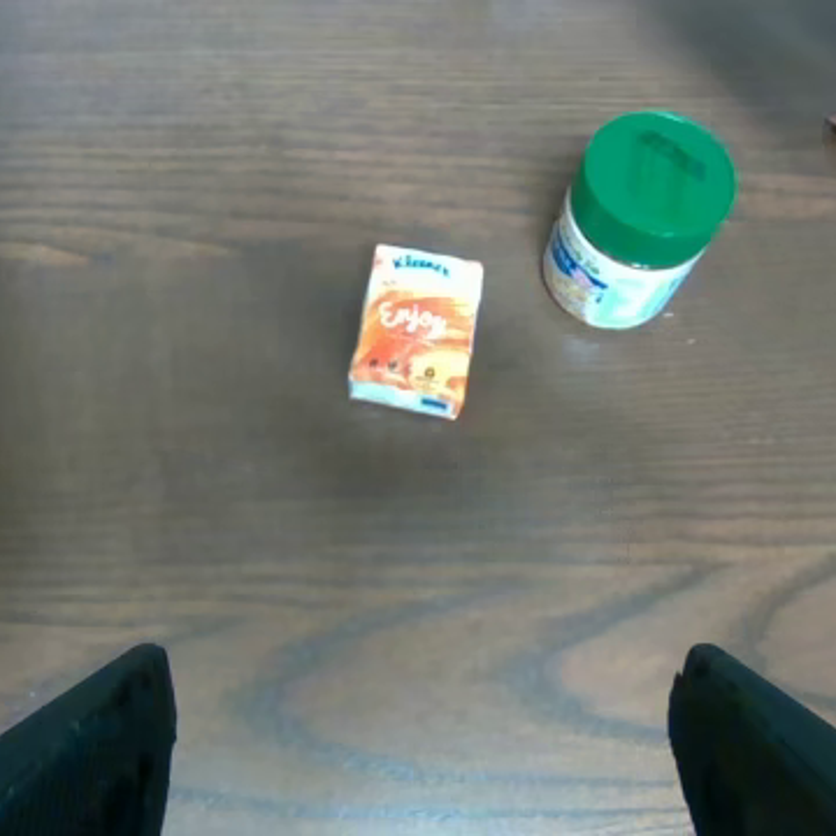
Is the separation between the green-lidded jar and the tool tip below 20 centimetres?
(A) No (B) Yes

A

